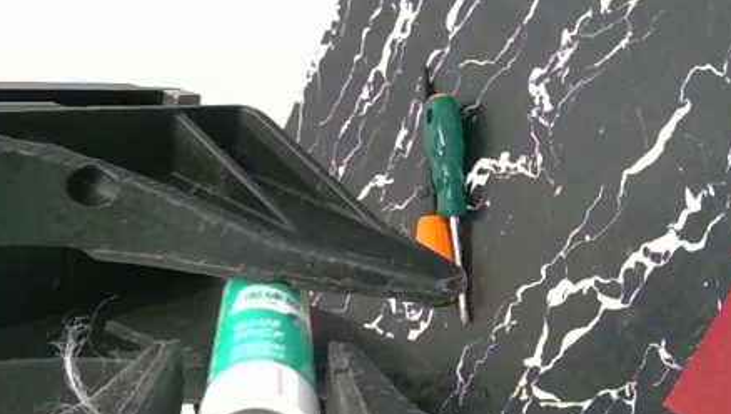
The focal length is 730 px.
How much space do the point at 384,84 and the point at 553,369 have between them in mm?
276

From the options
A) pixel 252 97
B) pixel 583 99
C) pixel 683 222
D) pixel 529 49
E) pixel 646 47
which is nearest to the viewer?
pixel 683 222

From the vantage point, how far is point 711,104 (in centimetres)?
40.1

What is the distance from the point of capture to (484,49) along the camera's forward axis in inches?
20.86

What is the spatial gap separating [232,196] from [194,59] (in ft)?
1.83

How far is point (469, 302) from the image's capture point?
1.693 feet

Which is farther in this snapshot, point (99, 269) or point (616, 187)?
point (616, 187)

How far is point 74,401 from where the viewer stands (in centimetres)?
15.1

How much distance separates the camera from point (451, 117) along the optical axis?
20.59 inches

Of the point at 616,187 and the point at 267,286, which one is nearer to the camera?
the point at 267,286

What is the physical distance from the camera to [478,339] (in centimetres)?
50.5

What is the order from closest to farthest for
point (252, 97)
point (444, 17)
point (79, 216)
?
1. point (79, 216)
2. point (444, 17)
3. point (252, 97)

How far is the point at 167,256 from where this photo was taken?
145mm

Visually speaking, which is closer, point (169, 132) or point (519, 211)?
point (169, 132)

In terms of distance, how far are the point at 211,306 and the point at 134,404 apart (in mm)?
77

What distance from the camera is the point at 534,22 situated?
0.50 m

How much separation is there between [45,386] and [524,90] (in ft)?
1.34

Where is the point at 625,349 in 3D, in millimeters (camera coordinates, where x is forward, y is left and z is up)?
(421, -146, -82)

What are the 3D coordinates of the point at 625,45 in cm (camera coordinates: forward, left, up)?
(44.5, -14.8, 9.2)

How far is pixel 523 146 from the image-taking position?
0.49 m

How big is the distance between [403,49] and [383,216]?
0.442ft

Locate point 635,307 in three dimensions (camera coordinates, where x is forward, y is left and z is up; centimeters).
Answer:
(41.9, -15.0, -5.7)
